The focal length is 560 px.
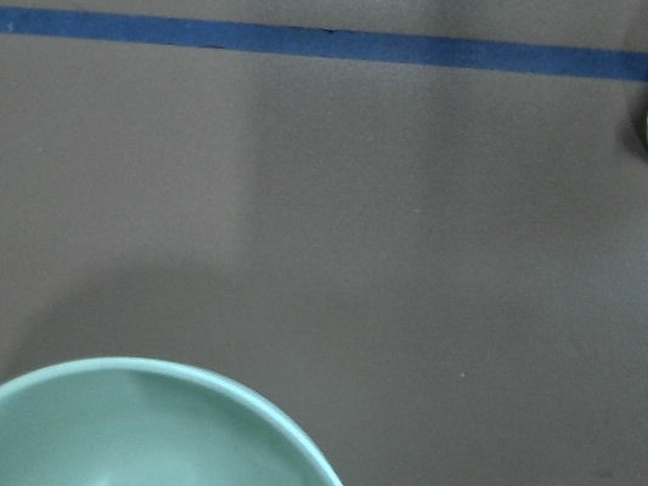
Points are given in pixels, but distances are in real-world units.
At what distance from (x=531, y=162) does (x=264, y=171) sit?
92mm

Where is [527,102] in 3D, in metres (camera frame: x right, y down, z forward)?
(0.069, -0.048, 0.195)

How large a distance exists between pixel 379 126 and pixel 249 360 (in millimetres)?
93

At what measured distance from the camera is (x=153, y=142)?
19.9cm

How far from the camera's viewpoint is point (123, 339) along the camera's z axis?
19.7 cm

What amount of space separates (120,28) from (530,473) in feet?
0.693

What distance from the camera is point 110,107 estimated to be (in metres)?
0.201

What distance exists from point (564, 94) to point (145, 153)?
0.147 m

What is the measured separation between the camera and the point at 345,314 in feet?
0.639

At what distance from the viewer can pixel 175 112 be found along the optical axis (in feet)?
0.655

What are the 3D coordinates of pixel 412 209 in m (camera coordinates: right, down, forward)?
(0.031, -0.012, 0.195)

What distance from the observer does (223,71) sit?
0.655ft

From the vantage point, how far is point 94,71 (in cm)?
20.1

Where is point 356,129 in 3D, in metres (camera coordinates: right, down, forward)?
(0.011, -0.040, 0.197)

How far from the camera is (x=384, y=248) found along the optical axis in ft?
0.640

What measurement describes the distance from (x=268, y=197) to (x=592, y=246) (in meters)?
0.111

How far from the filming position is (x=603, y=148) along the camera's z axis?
19.3 cm

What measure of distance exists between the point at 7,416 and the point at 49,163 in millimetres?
88
